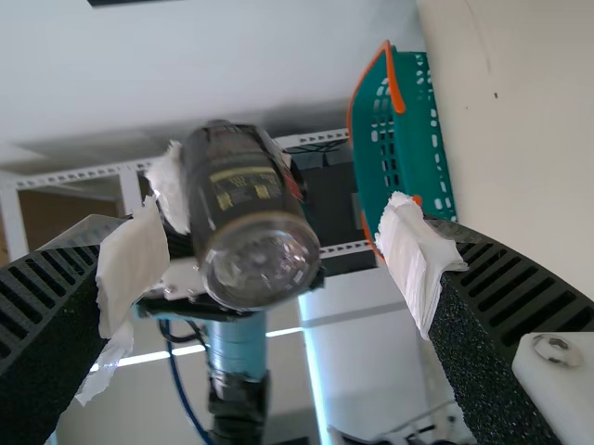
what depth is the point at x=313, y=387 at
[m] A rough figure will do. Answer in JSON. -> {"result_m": 2.5}
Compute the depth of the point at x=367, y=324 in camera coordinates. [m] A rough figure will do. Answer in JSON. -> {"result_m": 2.6}
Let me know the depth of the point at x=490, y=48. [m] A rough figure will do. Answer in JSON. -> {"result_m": 0.4}
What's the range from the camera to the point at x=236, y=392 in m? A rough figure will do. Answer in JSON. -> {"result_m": 0.3}
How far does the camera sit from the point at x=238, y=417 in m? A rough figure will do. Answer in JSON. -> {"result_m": 0.4}
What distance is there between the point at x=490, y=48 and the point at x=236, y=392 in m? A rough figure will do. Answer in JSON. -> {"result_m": 0.4}
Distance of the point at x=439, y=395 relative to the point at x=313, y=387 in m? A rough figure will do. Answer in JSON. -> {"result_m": 0.9}
